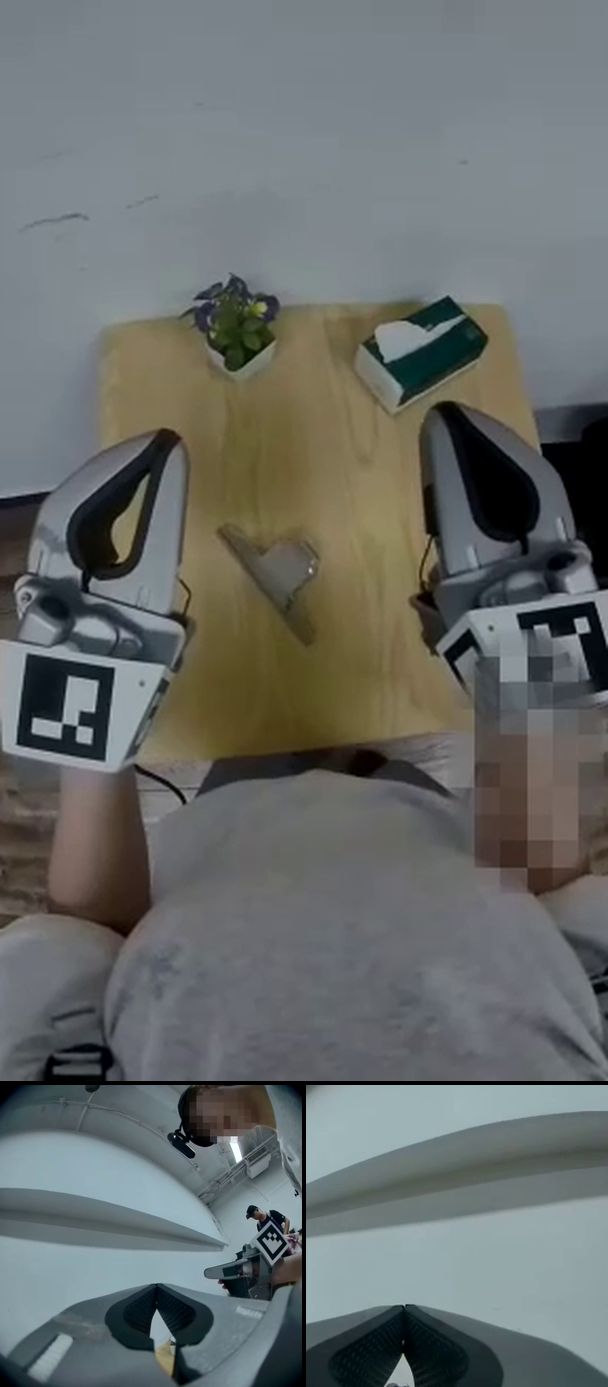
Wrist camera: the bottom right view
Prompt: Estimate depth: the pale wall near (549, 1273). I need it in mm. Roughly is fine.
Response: About 419 millimetres

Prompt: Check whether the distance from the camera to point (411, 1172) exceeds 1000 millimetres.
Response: Nope

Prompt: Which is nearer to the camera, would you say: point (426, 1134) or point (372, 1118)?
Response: Point (426, 1134)

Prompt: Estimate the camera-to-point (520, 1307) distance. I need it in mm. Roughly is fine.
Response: About 410 millimetres

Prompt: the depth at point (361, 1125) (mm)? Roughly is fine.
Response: About 455 millimetres

